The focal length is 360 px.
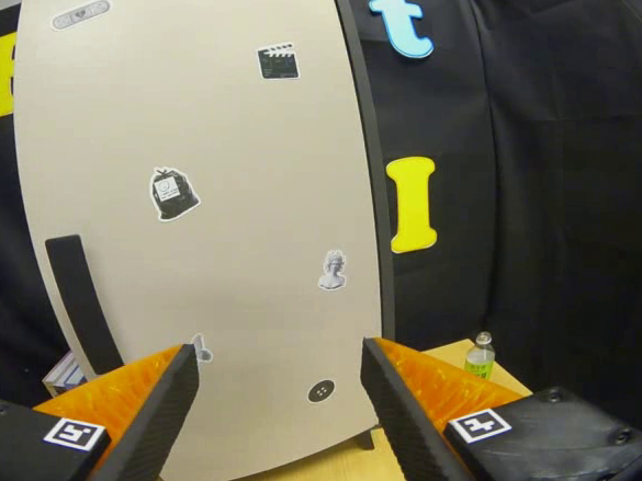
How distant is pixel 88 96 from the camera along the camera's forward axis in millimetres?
221

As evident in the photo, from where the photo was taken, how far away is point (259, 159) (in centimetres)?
31.4

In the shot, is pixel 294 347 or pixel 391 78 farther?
pixel 391 78

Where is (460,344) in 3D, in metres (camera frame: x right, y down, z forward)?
(0.385, 0.334, 0.902)

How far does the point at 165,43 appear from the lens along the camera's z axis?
246mm

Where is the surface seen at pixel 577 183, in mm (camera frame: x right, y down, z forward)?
(704, -143, 785)

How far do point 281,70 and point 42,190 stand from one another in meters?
0.253

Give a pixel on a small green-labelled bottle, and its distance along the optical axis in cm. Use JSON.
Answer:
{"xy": [480, 356], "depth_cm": 62.5}

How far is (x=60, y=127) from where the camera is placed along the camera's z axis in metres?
0.214

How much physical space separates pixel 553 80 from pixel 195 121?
0.974 meters

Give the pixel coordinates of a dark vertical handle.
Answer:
(83, 304)

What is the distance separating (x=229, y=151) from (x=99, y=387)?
0.250 m

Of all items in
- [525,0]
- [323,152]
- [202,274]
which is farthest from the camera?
[525,0]

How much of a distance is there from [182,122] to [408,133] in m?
0.798

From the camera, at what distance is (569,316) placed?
0.868 metres

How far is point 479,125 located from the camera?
0.987 metres

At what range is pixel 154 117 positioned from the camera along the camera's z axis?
10.07 inches

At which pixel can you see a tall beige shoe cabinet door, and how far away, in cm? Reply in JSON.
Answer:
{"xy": [202, 202], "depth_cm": 29.2}

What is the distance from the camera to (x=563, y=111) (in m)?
0.759

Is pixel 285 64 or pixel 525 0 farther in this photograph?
pixel 525 0
